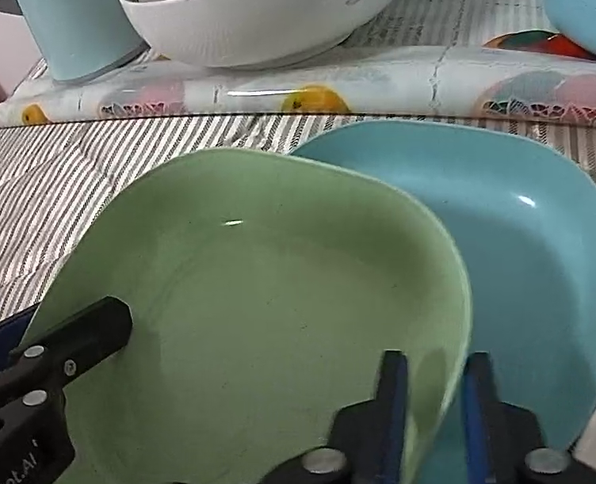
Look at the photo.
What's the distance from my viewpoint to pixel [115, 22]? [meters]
Its depth is about 0.345 meters.
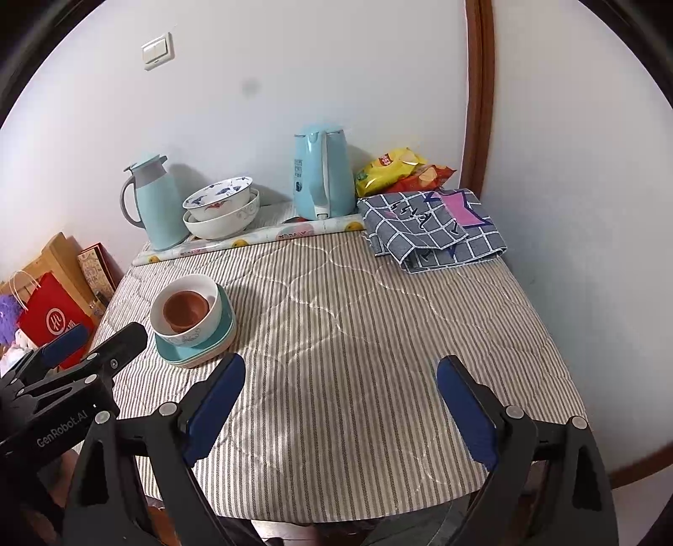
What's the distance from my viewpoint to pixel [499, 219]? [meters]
Its depth is about 0.597 meters.
